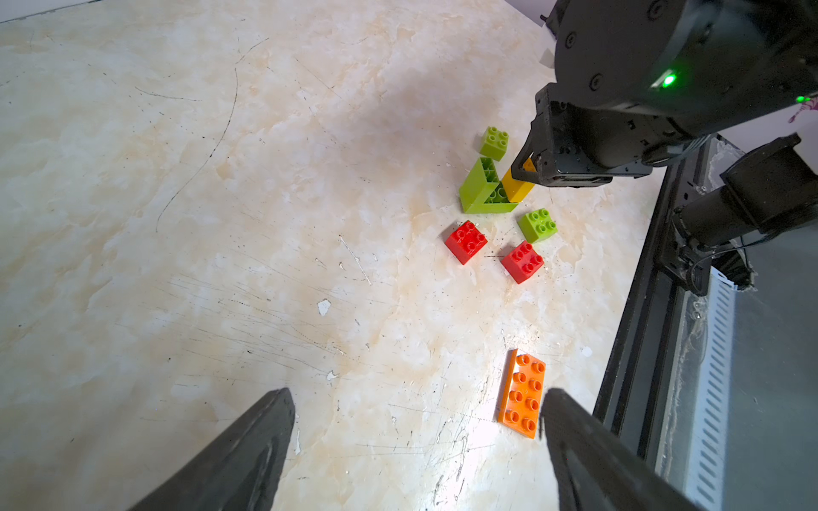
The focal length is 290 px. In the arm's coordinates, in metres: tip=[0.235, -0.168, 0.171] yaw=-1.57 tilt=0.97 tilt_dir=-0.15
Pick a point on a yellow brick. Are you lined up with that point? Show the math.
Yellow brick: pixel (518, 188)
Where the gripper would land if lowered straight down: (371, 405)
Offset right in the picture ≈ 0.144 m
Offset up in the picture ≈ 0.197 m
Picture right, in the arm's axes = (cos(yaw), sin(yaw)) = (cos(-1.57), sin(-1.57)) = (0.001, -1.000)
Picture up, in the arm's axes = (-sin(yaw), cos(yaw)) = (1.000, 0.001)
Move = offset right * picture right + offset up * picture up = 0.144 * (0.001, -1.000) + 0.197 * (1.000, 0.001) = (0.197, -0.144) m
Goal = tip + move = (0.235, -0.168) + (0.197, -0.144) = (0.432, -0.312) m
Distance to move = sqrt(0.197^2 + (-0.144)^2) = 0.244 m
Lined up (within 0.02 m)? 0.244 >= 0.02, so no
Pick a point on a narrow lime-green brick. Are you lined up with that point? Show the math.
Narrow lime-green brick: pixel (538, 228)
Where the gripper would land if lowered straight down: (371, 405)
Offset right in the picture ≈ 0.180 m
Offset up in the picture ≈ 0.171 m
Picture right, in the arm's axes = (cos(yaw), sin(yaw)) = (cos(-1.57), sin(-1.57)) = (0.001, -1.000)
Picture up, in the arm's axes = (-sin(yaw), cos(yaw)) = (1.000, 0.001)
Move = offset right * picture right + offset up * picture up = 0.180 * (0.001, -1.000) + 0.171 * (1.000, 0.001) = (0.171, -0.180) m
Goal = tip + move = (0.235, -0.168) + (0.171, -0.180) = (0.406, -0.348) m
Distance to move = sqrt(0.171^2 + (-0.180)^2) = 0.248 m
Lined up (within 0.02 m)? 0.248 >= 0.02, so no
